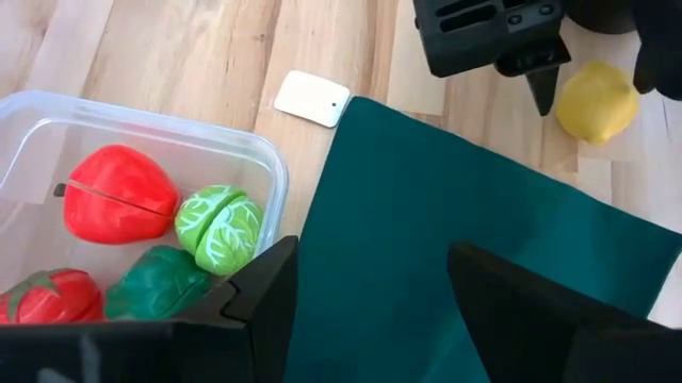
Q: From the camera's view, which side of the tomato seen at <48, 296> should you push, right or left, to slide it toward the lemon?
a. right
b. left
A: b
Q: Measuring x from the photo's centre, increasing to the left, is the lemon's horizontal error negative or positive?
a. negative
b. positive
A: a
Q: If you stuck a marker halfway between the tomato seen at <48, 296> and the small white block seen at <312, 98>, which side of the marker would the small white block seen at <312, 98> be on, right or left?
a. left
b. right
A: b
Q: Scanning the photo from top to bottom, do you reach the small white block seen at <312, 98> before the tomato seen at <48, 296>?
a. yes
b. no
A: a
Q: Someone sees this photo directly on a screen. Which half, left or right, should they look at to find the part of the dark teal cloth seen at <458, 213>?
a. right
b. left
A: a
